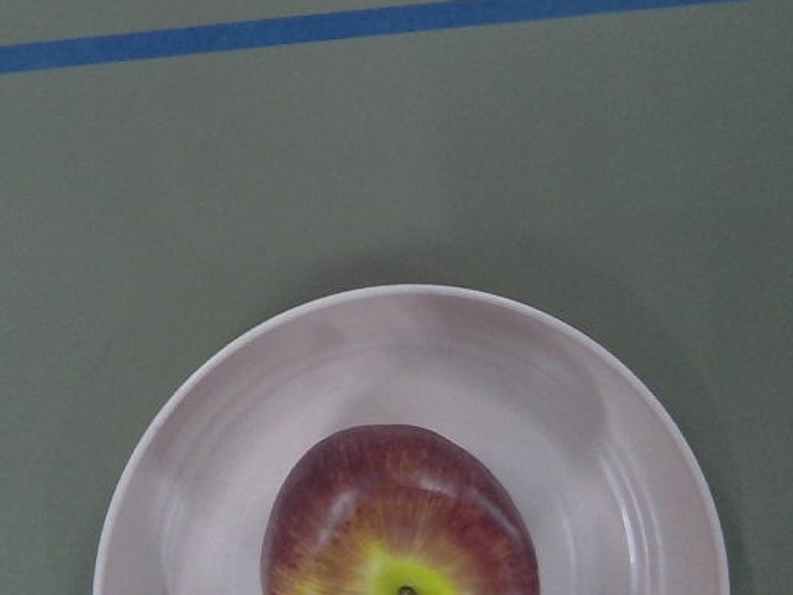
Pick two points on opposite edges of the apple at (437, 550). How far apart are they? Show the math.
Real size ≈ 7.3 cm
Endpoints: (262, 550), (533, 550)
Apparent size = 533 − 262 = 271 px
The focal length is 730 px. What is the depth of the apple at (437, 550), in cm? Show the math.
Distance = focal length × real size ÷ apparent size = 730 × 7.3 ÷ 271 = 19.7 cm
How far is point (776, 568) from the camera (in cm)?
26.3
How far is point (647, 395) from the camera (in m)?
0.239
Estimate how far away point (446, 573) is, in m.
0.189
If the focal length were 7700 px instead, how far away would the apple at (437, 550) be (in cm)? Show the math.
Distance = focal length × real size ÷ apparent size = 7700 × 7.3 ÷ 271 = 207.4 cm
